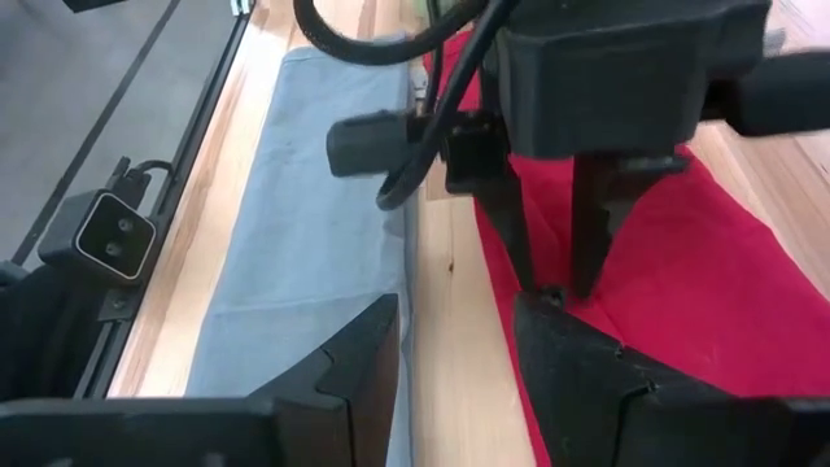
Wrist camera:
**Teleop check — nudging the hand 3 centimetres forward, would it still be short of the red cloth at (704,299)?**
yep

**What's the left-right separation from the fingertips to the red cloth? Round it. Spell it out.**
twelve centimetres to the right

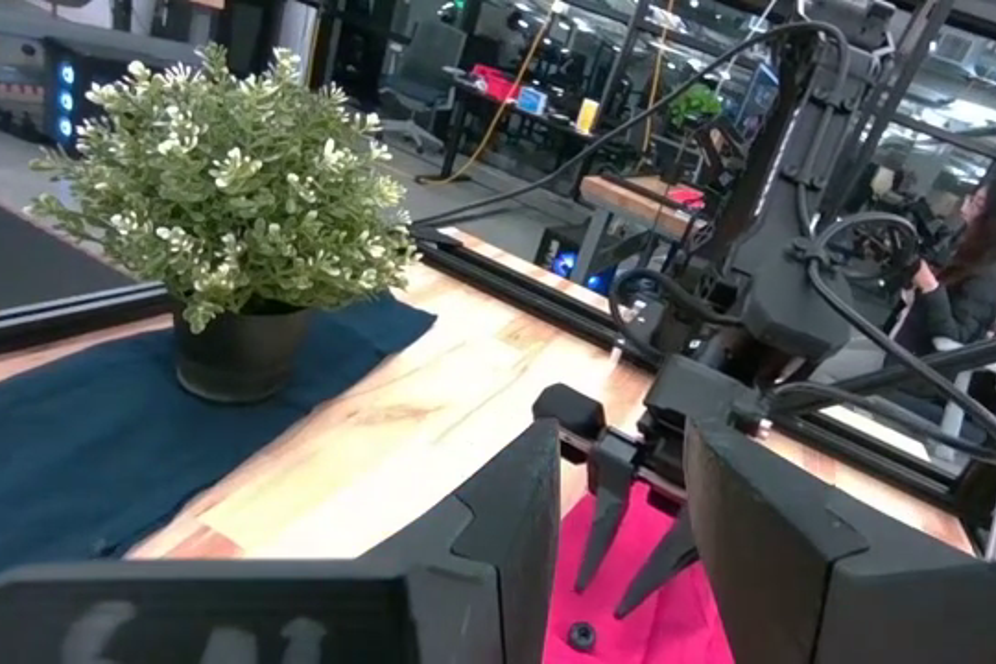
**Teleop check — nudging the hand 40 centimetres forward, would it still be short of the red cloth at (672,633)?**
nope

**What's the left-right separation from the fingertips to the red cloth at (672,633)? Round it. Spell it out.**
six centimetres to the right

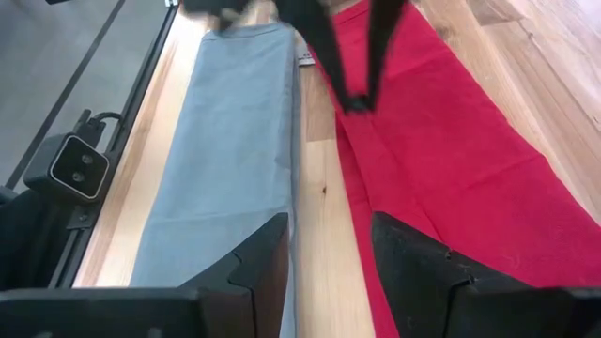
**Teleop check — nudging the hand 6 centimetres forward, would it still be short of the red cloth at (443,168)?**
yep

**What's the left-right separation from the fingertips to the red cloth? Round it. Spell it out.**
nine centimetres to the right

